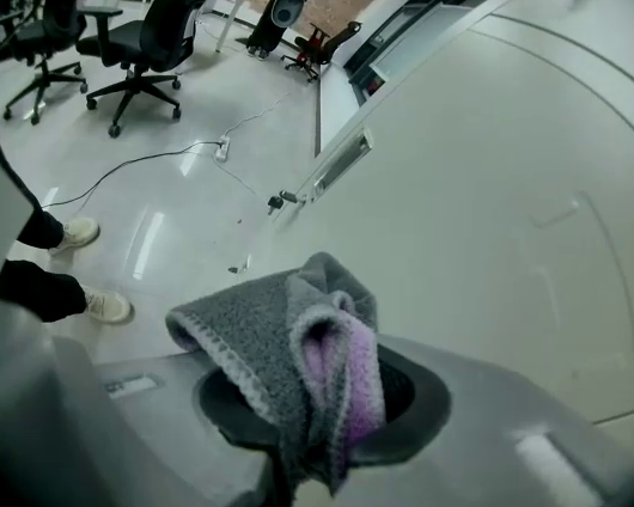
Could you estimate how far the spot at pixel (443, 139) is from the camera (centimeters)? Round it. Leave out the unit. 8
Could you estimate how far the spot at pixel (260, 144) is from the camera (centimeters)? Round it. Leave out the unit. 106
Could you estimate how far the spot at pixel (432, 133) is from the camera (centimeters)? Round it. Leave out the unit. 9
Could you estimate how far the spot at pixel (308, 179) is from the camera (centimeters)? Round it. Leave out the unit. 26
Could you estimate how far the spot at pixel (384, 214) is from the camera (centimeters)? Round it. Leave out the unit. 11
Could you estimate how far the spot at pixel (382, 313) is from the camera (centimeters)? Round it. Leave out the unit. 10
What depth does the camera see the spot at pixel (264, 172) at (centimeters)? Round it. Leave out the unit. 101
